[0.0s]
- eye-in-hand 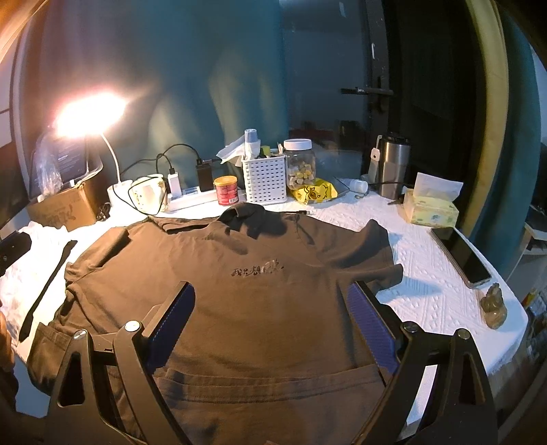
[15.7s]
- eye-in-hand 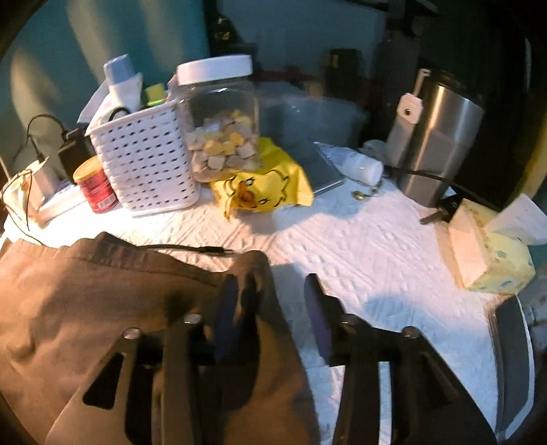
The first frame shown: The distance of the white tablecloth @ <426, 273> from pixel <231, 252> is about 12.7 in.
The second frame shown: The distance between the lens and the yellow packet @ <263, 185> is 7.0 in.
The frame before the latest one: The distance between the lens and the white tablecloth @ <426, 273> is 10.3 in.
